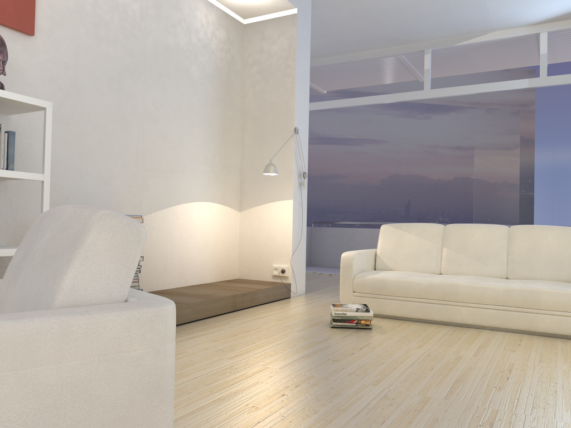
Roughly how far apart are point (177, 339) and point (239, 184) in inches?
106

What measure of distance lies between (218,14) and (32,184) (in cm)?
295

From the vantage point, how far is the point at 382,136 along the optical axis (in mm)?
12460

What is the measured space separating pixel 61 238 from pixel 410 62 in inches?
298

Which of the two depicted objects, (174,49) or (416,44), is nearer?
(174,49)

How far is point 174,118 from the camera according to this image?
4836 millimetres

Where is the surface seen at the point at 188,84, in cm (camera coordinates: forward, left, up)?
(500, 98, 131)

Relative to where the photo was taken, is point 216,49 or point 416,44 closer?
point 216,49

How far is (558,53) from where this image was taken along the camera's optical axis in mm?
7508

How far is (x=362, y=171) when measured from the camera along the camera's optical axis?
1235cm

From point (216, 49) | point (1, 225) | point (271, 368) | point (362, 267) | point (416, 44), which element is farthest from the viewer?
point (416, 44)

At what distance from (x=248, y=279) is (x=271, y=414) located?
3660mm

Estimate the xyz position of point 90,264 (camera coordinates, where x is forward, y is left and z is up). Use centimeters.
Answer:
(137, 54, -14)

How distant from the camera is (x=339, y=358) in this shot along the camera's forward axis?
119 inches

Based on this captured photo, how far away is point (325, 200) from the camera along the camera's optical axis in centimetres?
1216

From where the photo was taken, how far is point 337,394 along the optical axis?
2.37 meters

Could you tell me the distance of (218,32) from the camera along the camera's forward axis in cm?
543

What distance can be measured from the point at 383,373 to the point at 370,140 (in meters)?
10.2

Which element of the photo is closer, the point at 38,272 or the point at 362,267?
the point at 38,272

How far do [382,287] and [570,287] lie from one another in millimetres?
1445

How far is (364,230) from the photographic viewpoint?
896cm

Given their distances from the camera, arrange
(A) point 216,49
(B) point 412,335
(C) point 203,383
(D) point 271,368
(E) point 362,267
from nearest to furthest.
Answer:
(C) point 203,383
(D) point 271,368
(B) point 412,335
(E) point 362,267
(A) point 216,49

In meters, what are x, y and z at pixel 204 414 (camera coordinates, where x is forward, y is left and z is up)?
(2.09, 0.34, -0.85)
